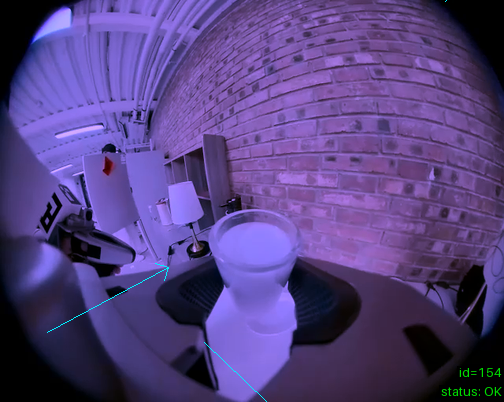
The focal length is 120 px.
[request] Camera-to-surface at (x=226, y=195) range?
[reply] Roughly 67.2 cm.
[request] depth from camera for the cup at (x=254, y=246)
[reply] Roughly 7.4 cm.
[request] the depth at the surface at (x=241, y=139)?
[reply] Roughly 53.7 cm.
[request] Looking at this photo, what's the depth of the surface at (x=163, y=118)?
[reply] Roughly 133.1 cm.
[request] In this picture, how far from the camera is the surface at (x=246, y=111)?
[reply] Roughly 47.5 cm.
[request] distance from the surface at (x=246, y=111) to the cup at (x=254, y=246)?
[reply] Roughly 59.3 cm.
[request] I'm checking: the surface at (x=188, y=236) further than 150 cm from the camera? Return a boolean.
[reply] False
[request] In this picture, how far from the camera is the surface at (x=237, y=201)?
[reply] Roughly 55.3 cm.
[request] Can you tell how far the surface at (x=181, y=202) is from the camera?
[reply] Roughly 47.5 cm.
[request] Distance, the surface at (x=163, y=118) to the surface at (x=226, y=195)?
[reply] Roughly 182.9 cm.
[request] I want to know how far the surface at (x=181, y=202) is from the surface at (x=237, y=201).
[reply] Roughly 26.0 cm.
